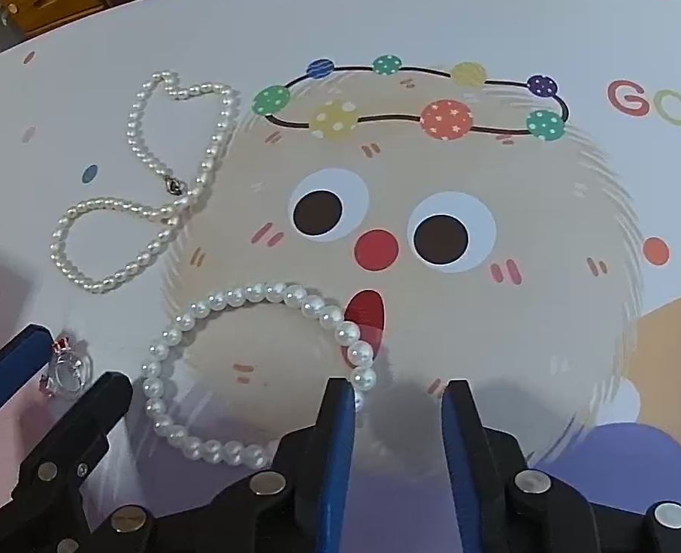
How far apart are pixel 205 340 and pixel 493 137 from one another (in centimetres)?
12.9

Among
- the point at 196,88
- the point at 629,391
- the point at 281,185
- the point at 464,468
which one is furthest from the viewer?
the point at 196,88

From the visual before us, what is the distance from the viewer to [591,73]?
0.538 feet

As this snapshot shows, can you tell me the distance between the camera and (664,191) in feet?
0.458

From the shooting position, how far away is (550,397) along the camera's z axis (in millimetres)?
127

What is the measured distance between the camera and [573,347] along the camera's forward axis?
130 millimetres

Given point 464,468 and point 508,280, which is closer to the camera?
point 464,468

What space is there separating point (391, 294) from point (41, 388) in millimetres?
158

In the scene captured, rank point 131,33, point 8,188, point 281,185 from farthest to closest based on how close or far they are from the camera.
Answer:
point 131,33 → point 8,188 → point 281,185

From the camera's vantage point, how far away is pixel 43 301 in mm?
185

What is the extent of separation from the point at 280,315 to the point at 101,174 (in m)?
0.126

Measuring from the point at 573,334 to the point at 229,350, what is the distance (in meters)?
0.114

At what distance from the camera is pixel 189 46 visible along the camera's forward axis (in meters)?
0.223

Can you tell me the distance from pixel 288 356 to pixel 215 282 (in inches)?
1.59

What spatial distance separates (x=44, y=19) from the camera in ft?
2.743

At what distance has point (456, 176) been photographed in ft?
0.524

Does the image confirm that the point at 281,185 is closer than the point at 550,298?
No

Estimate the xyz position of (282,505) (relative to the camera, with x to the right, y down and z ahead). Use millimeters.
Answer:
(-11, 41, 76)

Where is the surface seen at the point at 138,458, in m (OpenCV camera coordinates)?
(-0.076, 0.066, 0.149)

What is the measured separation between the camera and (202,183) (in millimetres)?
181

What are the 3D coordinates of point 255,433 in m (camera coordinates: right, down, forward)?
(-0.028, 0.051, 0.144)

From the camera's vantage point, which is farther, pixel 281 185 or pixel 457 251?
pixel 281 185

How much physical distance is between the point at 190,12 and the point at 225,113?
4.23 inches
